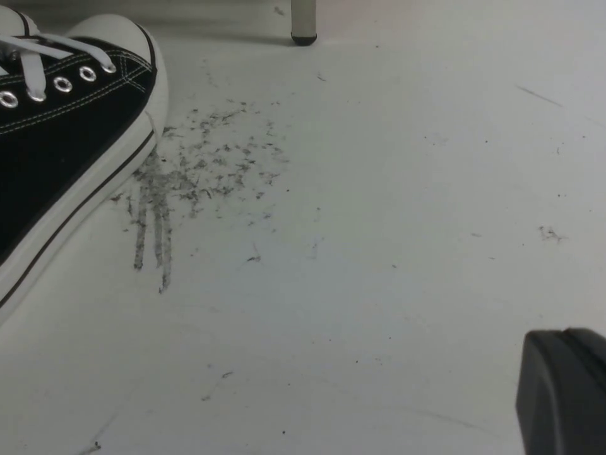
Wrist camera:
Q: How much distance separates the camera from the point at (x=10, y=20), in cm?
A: 39.9cm
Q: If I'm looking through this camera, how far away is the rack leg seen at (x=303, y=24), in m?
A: 0.487m
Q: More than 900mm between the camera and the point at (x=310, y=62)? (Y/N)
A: N
